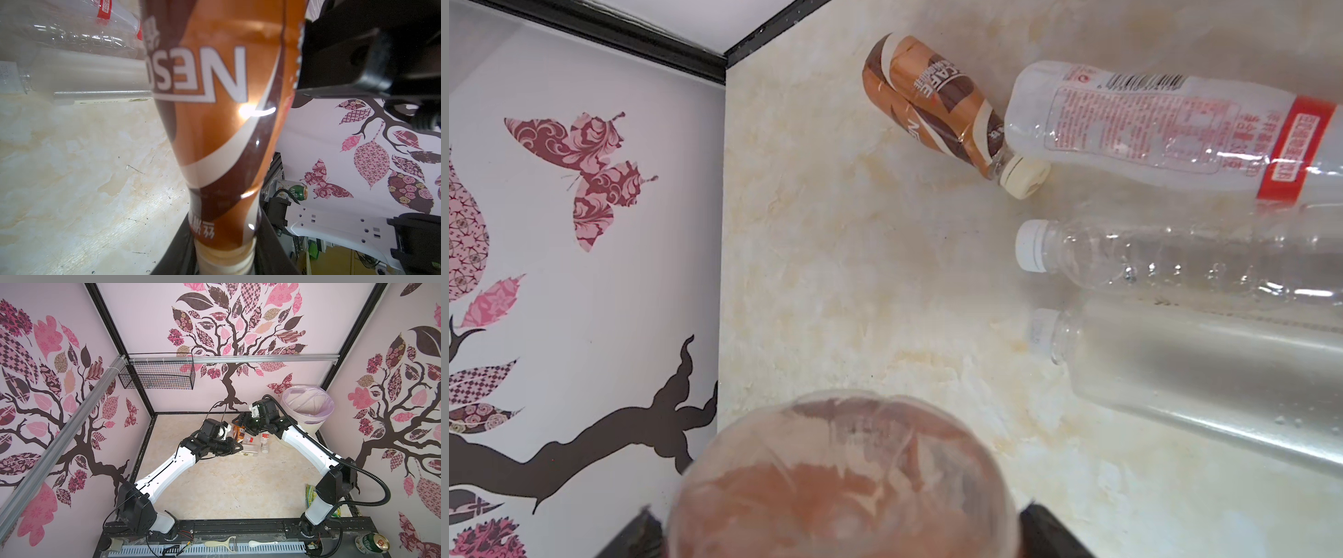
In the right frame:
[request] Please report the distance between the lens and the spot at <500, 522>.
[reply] 51.1 cm
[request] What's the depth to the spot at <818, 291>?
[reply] 50.7 cm
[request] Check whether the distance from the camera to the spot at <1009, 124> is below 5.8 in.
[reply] No
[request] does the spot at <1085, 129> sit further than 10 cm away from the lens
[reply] Yes
